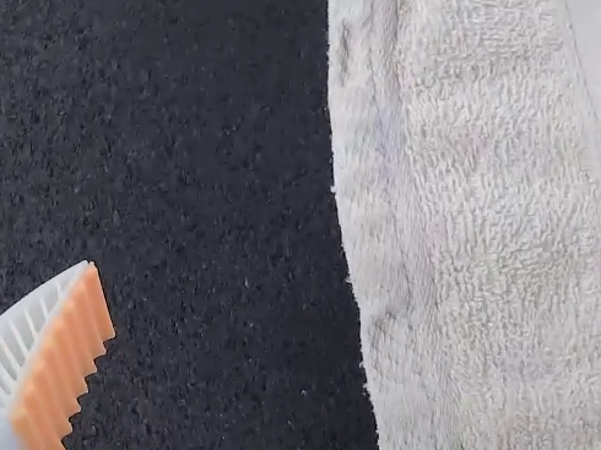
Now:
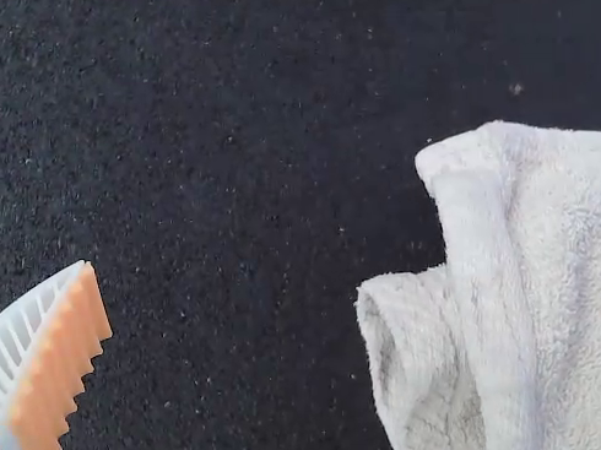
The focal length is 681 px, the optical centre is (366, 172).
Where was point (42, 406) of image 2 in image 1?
on the gripper
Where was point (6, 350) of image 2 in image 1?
on the gripper
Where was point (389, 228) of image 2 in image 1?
out of view
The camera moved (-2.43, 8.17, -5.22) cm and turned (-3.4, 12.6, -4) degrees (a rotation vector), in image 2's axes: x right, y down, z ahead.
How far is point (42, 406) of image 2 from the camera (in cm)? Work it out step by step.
In image 1: it moves with the camera, so can't triangulate
Depth by eye ≈ 9.0 cm
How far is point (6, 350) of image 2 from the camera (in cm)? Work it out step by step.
In image 1: it moves with the camera, so can't triangulate
Depth by eye ≈ 9.2 cm
